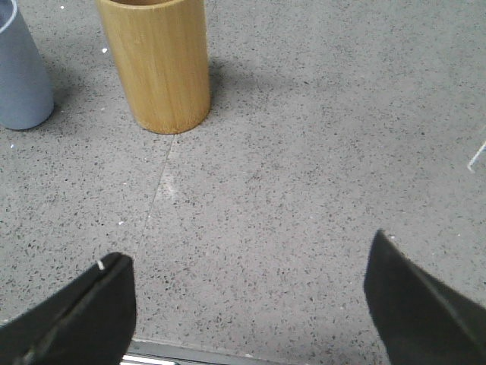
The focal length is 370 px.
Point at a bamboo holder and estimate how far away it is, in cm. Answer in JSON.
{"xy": [159, 61], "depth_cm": 29.0}
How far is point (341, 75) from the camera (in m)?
0.408
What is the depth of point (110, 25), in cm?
27.3
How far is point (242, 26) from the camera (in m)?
0.458
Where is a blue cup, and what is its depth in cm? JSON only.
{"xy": [21, 77], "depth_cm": 32.0}
